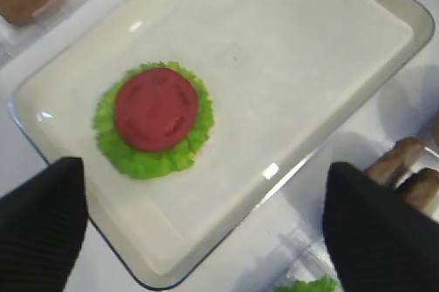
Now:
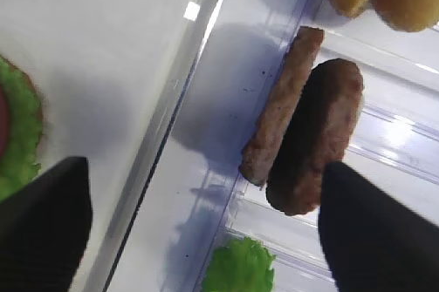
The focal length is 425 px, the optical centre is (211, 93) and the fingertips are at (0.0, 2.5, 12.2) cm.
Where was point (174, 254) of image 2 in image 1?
[246, 281]
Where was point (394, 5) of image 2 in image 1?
out of view
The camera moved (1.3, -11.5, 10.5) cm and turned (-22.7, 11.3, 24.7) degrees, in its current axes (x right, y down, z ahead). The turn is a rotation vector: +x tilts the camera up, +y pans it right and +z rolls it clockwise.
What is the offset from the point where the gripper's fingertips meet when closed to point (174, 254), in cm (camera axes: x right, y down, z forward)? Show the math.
In image 1: (246, 281)
Lens distortion: small
Corrected for the turn = (246, 281) rotated by (22.7, -11.3, -24.7) degrees = (199, 94)
Parallax in y = 94 - 254 = -160 px
Pixels from centre = 94 - 93 = 1 px
Depth = (focal length · move down - pixels from centre · move ahead) / parallax = (425 · (-11.5) - 1 · 10.5) / (-160) = (-4887.5 - 10.5) / (-160) = -4898 / (-160) = 30.6 cm
Right of the camera = (x - centre x) · depth / focal length = (174 - 211) · 30.6 / 425 = -2.7 cm
Down from the camera = (y - centre y) · depth / focal length = (254 - 93) · 30.6 / 425 = 11.6 cm
From the fingertips = (right, down, depth) - fingertips = (-2.7, 11.6, 30.6) - (0.0, 2.5, 12.2) = (-2.7, 9.1, 18.4) cm
If I closed now, would that point be between the fingertips? no
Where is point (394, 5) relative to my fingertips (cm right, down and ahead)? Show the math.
In image 1: out of view, so can't triangulate
Depth by eye ≈ 22.7 cm
Right of the camera ≈ 9.6 cm
Down from the camera ≈ -4.7 cm
From the fingertips = (right, down, depth) - fingertips = (9.6, -4.7, 22.7) - (0.0, 2.5, 12.2) = (9.6, -7.2, 10.5) cm
If I closed now, would that point be between the fingertips? no
